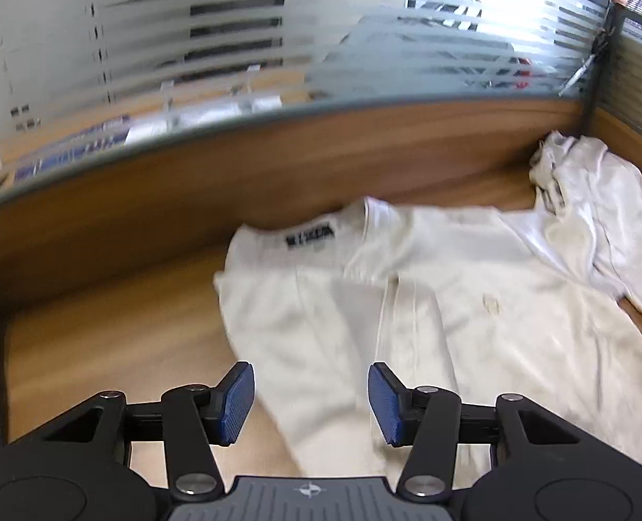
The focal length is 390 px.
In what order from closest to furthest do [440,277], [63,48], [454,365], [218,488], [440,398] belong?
[218,488] < [440,398] < [63,48] < [454,365] < [440,277]

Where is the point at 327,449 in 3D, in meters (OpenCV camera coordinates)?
(0.005, 0.136, 0.260)

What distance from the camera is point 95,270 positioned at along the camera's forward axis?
1.147 feet

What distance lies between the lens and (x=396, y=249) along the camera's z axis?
40.7cm

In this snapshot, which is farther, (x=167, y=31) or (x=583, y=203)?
(x=583, y=203)

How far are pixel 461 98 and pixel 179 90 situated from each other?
13.06 inches

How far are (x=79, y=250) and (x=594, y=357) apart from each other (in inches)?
20.50

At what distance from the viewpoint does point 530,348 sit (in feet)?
1.075

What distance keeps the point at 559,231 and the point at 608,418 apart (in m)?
0.251

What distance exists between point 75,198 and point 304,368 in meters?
0.249

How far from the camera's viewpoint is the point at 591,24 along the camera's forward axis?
44.5 cm

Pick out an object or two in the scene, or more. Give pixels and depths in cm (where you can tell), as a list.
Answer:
- striped glass partition (269, 32)
- crumpled sleeve (636, 251): 43.6 cm
- collar label (310, 239): 42.2 cm

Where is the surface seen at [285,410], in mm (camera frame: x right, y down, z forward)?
(-27, 114, 282)

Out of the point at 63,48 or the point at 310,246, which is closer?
the point at 63,48

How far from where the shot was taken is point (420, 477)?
6.1cm

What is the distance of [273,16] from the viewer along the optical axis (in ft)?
0.932

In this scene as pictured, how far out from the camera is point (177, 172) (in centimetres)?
33.3

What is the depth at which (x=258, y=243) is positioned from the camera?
15.67 inches
